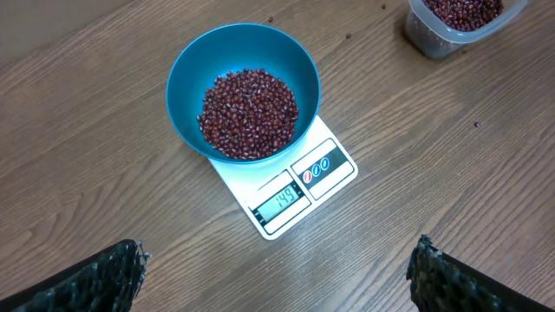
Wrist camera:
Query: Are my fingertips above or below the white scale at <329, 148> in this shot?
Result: The fingertips appear below the white scale at <329, 148> in the shot.
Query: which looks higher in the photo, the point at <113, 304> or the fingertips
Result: The fingertips are higher in the photo.
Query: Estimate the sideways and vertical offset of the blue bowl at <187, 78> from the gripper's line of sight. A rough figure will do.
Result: Pointing the fingers straight at the blue bowl at <187, 78> calls for a shift of 107mm to the left and 10mm up.
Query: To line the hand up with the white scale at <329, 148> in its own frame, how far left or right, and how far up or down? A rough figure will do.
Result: The alignment correction needed for the white scale at <329, 148> in the tool frame is 68mm to the right and 82mm down.
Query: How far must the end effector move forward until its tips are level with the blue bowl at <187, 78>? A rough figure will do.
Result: Along the gripper's pointing direction, the blue bowl at <187, 78> lies ahead of the fingertips by 268mm.
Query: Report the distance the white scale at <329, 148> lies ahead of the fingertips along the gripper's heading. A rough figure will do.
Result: The approach-axis offset between the TCP and the white scale at <329, 148> is 269mm.
